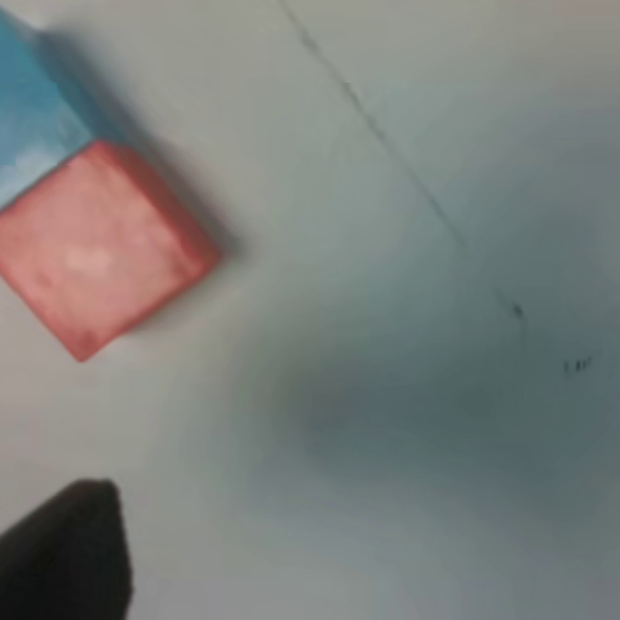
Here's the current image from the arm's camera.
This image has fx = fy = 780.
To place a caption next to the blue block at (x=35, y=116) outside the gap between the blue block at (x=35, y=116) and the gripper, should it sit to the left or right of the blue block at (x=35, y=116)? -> left
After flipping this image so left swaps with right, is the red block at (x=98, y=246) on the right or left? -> right
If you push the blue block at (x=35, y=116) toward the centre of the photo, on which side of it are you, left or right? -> left
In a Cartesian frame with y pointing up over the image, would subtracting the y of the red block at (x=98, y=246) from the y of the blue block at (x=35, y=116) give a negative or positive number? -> positive
